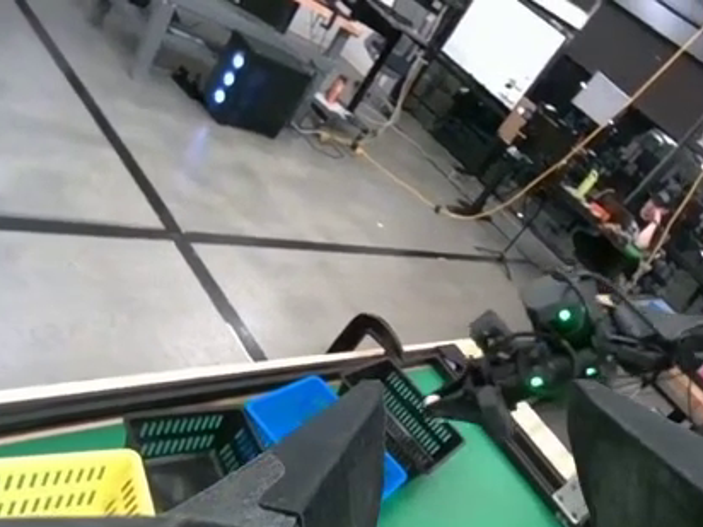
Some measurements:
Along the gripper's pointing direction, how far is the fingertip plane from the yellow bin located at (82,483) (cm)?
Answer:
24.1 cm
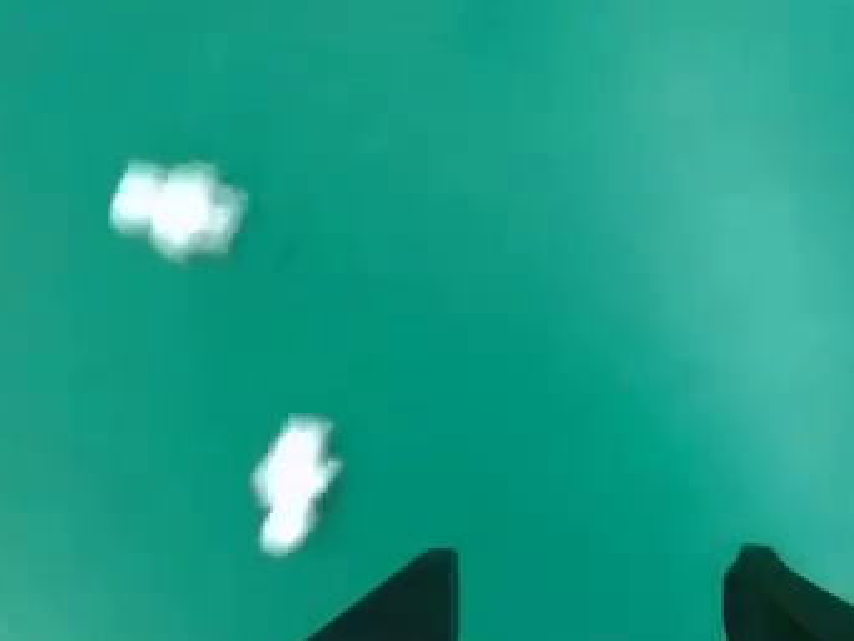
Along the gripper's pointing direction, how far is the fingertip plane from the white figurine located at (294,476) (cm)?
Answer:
13.1 cm
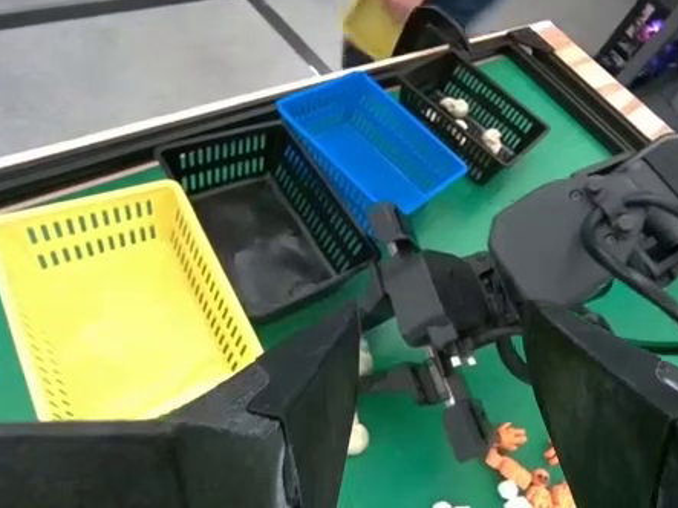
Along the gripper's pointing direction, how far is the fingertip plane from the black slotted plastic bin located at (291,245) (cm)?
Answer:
29.9 cm
